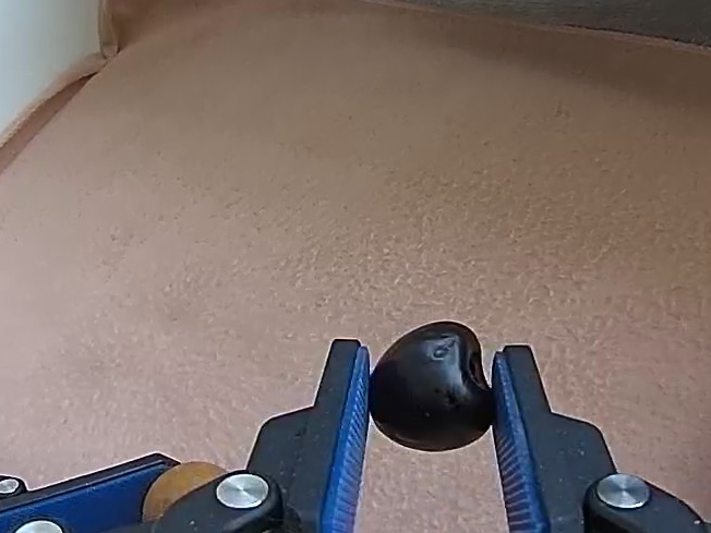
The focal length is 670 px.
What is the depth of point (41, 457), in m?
0.216
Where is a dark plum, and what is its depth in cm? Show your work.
Location: (430, 400)
Opposite edges: (412, 330), (444, 451)
Span in the image = √((444 - 412)² + (451 - 330)²) = 125 px
Actual span ≈ 2.3 cm
Depth = focal length · actual span / span in the image = 670 · 2.3 / 125 = 12.3 cm
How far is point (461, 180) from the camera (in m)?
0.264
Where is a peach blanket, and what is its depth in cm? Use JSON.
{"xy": [310, 182], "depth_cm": 28.5}
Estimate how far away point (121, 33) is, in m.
0.416
